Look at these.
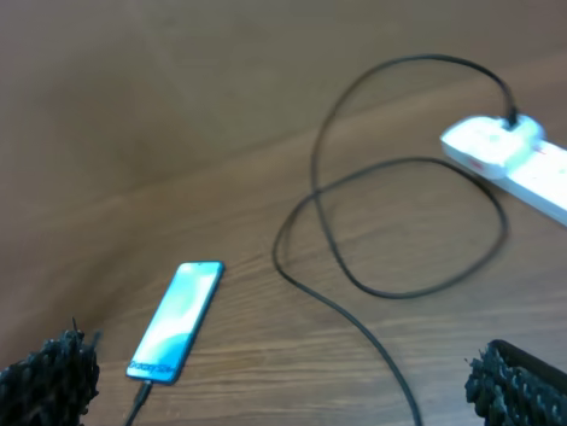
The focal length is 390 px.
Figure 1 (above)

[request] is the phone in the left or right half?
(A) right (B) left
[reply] (B) left
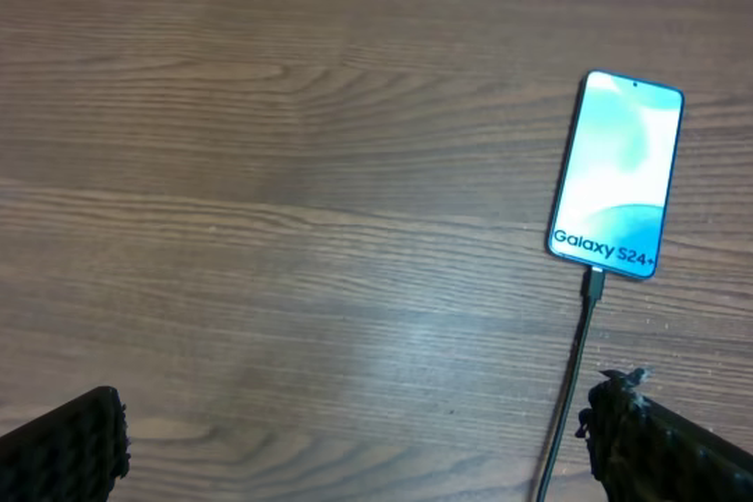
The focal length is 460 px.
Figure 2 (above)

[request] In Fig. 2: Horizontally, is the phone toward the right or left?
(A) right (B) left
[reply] (A) right
